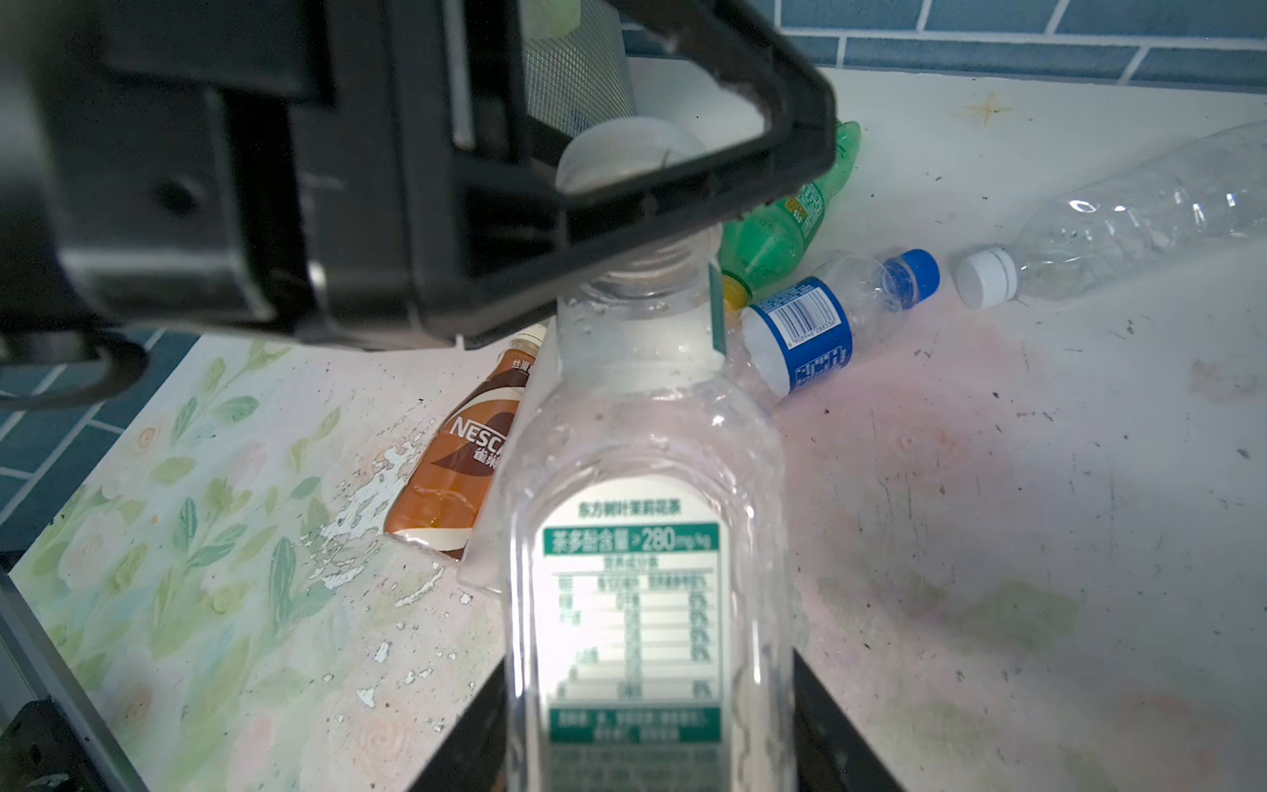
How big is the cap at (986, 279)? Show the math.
Physical span ≈ 3.2 cm
Opposite edges: (978, 252), (995, 305)
Span in the image = sqrt((995 - 978)^2 + (305 - 252)^2) = 56 px
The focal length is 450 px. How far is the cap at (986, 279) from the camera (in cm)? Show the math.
Distance = focal length * physical span / span in the image = 450 * 3.2 / 56 = 25.7 cm
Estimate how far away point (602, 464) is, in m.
0.073
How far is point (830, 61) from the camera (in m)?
0.436
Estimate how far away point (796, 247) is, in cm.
29.4
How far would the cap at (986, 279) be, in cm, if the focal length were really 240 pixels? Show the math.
Distance = focal length * physical span / span in the image = 240 * 3.2 / 56 = 13.7 cm
